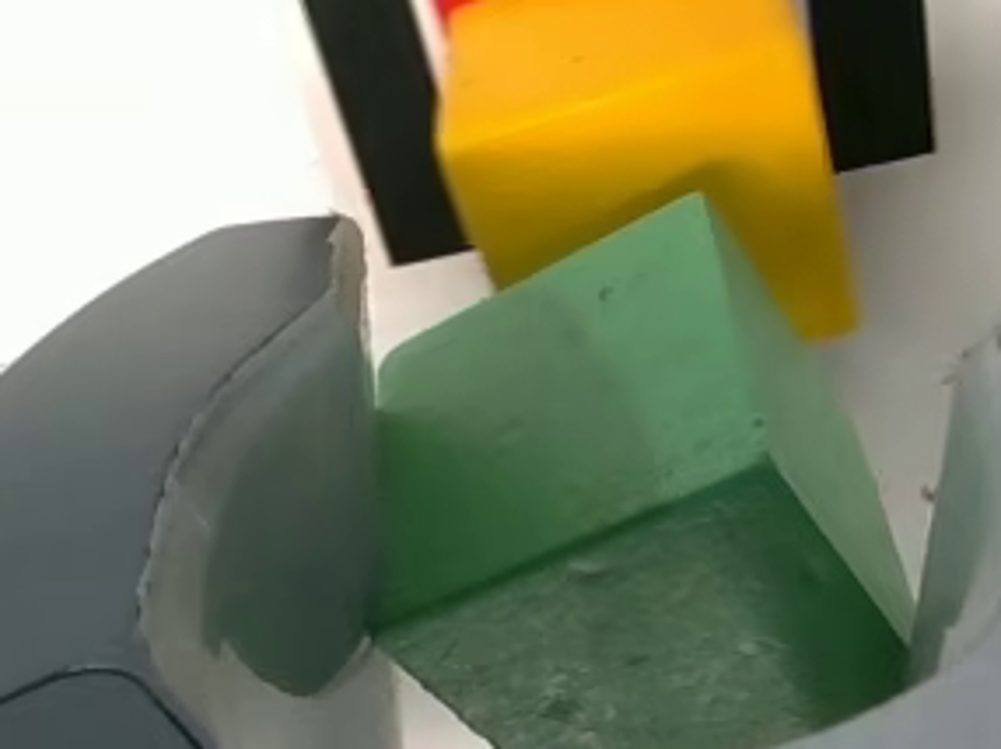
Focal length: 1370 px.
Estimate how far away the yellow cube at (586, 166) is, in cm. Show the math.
Real span ≈ 4.0 cm
Endpoints: (452, 191), (821, 124)
Span in pixels = sqrt((821 - 452)^2 + (191 - 124)^2) = 375 px
Distance from the camera = focal length * real span / span in pixels = 1370 * 4.0 / 375 = 14.6 cm
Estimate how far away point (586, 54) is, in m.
0.157
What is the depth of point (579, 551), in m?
0.113
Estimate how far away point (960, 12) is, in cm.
21.8
